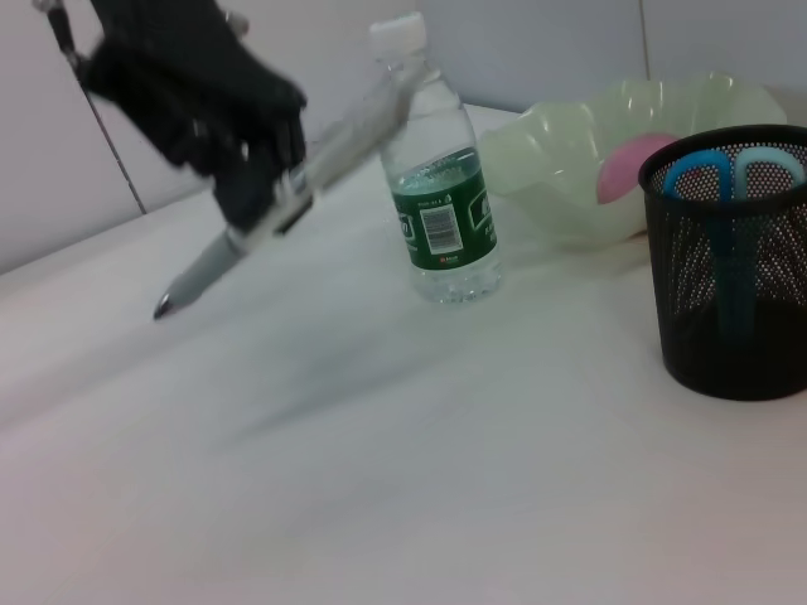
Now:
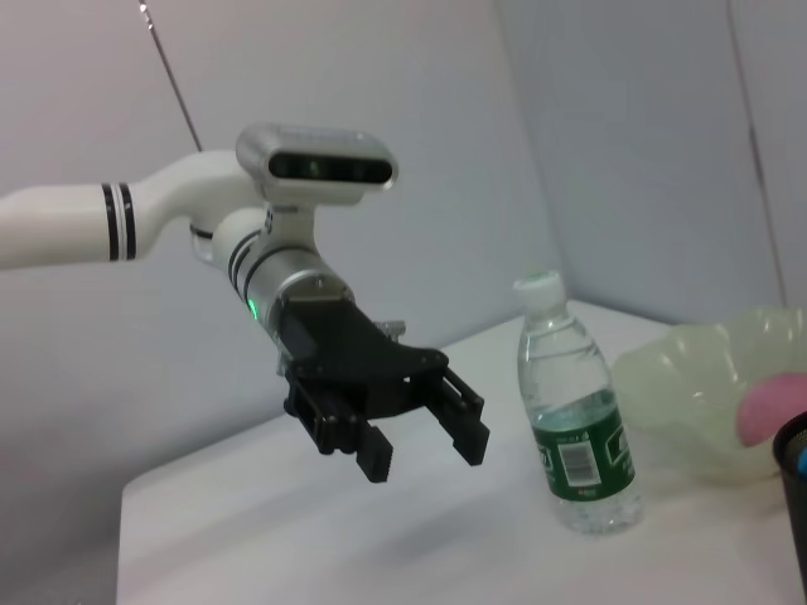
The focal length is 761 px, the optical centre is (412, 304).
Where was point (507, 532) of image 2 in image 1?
[368, 309]
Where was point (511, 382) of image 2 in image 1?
[373, 177]
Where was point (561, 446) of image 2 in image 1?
[423, 211]
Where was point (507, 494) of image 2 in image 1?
[369, 276]
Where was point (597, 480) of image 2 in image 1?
[459, 246]
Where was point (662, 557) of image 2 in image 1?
[521, 316]
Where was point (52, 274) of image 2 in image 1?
out of view
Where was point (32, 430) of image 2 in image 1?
out of view
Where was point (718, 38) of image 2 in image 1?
out of view
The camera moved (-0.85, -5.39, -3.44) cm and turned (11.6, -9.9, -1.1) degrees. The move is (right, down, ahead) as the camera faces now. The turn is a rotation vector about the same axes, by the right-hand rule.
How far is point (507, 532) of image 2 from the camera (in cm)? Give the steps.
In image 1: (368, 309)
Lens distortion: small
Without the rotation = (368, 309) rotated by (-11.6, 9.9, 1.1) degrees = (499, 467)
Disparity in y = 467 - 532 = -65 px
Pixels from centre = 467 - 304 = 163 px
Depth = (focal length * move down - pixels from centre * move ahead) / disparity = (761 * (-5.39) - 163 * (-3.44)) / (-65) = (-4101.79 - (-560.72)) / (-65) = -3541.07 / (-65) = 54.5 cm
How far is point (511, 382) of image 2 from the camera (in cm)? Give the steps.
In image 1: (373, 177)
Lens distortion: small
Without the rotation = (373, 177) rotated by (-11.6, 9.9, 1.1) degrees = (506, 333)
Disparity in y = 333 - 382 = -49 px
Pixels from centre = 333 - 304 = 29 px
Depth = (focal length * move down - pixels from centre * move ahead) / disparity = (761 * (-5.39) - 29 * (-3.44)) / (-49) = (-4101.79 - (-99.76)) / (-49) = -4002.03 / (-49) = 81.7 cm
